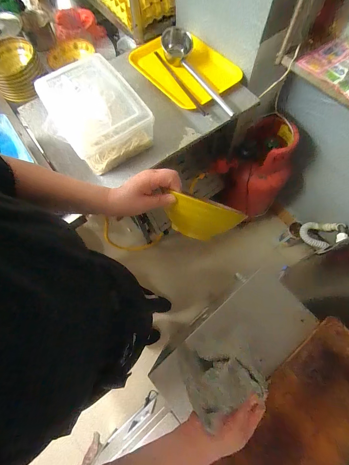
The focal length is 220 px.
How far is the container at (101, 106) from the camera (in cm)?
71.1
